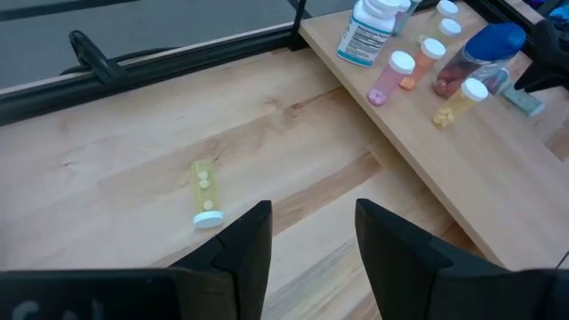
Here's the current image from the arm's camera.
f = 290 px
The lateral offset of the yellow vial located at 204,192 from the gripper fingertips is 9.3cm left.
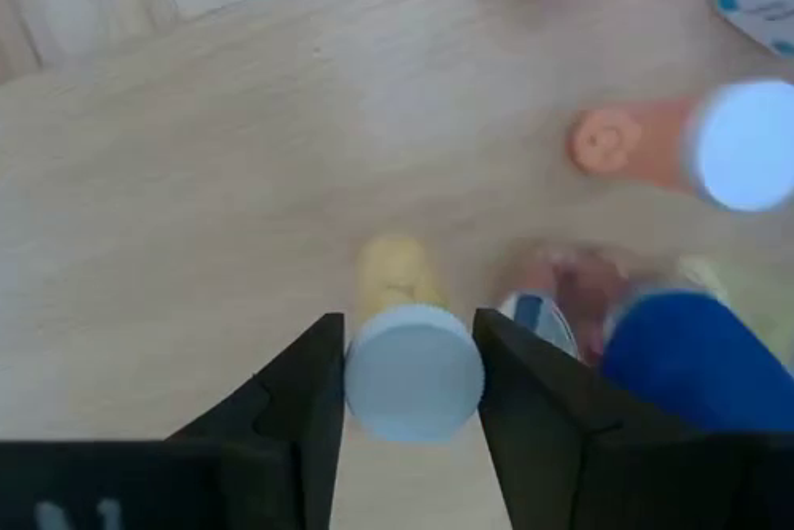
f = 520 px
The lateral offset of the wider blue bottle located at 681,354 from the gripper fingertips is 5.3cm right.
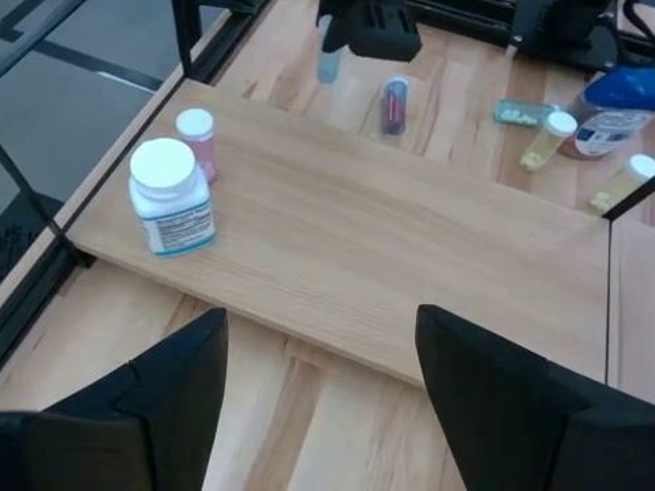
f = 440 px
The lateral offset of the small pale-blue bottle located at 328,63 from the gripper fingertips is 3.8cm right.
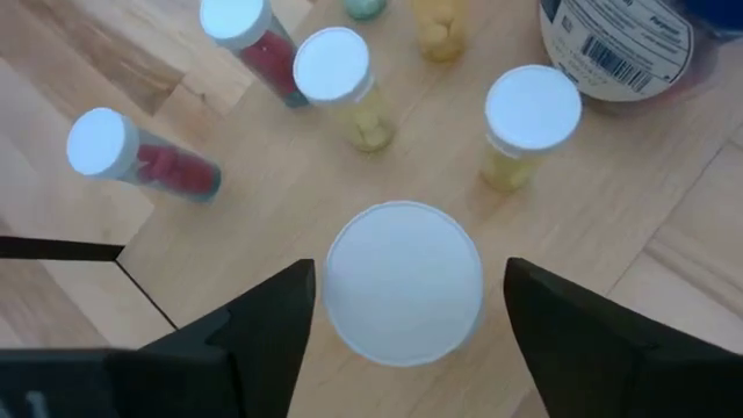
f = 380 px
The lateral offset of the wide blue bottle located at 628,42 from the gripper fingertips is 7.9cm right.
